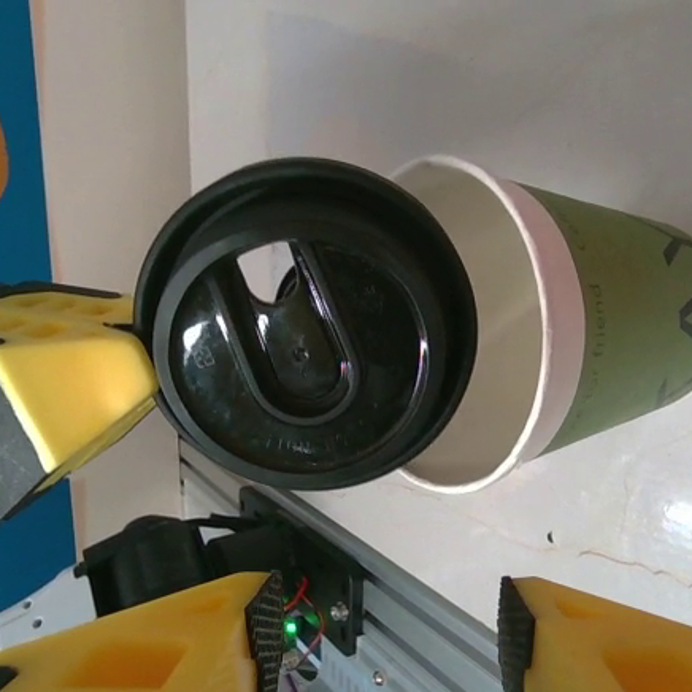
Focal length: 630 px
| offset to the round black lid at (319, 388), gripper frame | 0.7 inches left, then 0.1 inches up, then 2.6 inches forward |
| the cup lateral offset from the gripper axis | 2.0 inches right |
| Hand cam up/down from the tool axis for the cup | up |
